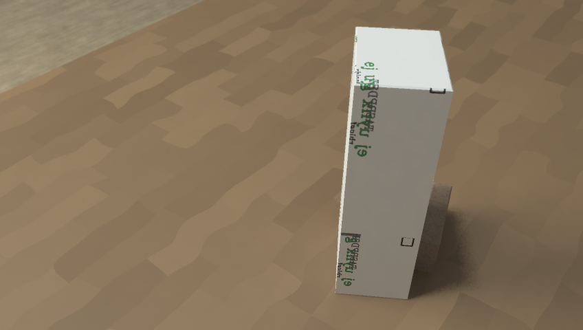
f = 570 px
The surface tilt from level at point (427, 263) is 90°.
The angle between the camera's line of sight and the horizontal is 39°.
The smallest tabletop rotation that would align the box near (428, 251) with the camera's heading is 19°.
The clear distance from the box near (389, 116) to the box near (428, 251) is 0.5 cm.
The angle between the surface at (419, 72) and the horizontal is 0°.
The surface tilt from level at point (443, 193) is 0°.
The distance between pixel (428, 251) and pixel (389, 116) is 13.3 cm.
